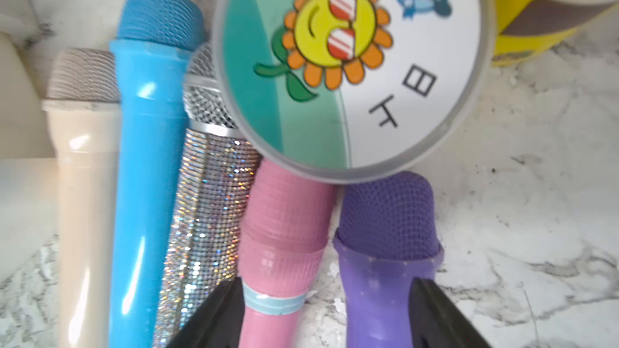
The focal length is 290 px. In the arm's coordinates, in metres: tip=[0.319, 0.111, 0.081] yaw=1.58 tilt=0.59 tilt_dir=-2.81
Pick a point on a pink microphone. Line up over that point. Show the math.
Pink microphone: at (287, 218)
Where the gripper would land: (334, 265)
Offset right in the image ≈ -0.021 m
Offset up in the image ≈ 0.017 m
Image right, in the arm's axes = (cos(yaw), sin(yaw)) = (cos(1.58), sin(1.58)) = (-0.009, 1.000)
Image up, in the arm's axes = (-sin(yaw), cos(yaw)) = (-1.000, -0.009)
Move = offset right × image right + offset up × image up = -0.021 × (-0.009, 1.000) + 0.017 × (-1.000, -0.009) = (-0.017, -0.021) m
New position = tip + move = (0.319, 0.111) + (-0.017, -0.021) = (0.302, 0.090) m
Distance to move = √((-0.017)² + (-0.021)²) = 0.027 m
Lined up before the move (within 0.02 m)? 0.027 ≥ 0.02, so no
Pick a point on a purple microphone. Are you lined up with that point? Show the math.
Purple microphone: at (387, 218)
Where the gripper would land: (334, 265)
Offset right in the image ≈ 0.023 m
Offset up in the image ≈ 0.020 m
Image right, in the arm's axes = (cos(yaw), sin(yaw)) = (cos(1.58), sin(1.58)) = (-0.009, 1.000)
Image up, in the arm's axes = (-sin(yaw), cos(yaw)) = (-1.000, -0.009)
Move = offset right × image right + offset up × image up = 0.023 × (-0.009, 1.000) + 0.020 × (-1.000, -0.009) = (-0.020, 0.023) m
New position = tip + move = (0.319, 0.111) + (-0.020, 0.023) = (0.299, 0.134) m
Distance to move = √((-0.020)² + 0.023²) = 0.030 m
Lined up (within 0.02 m)? 0.030 ≥ 0.02, so no
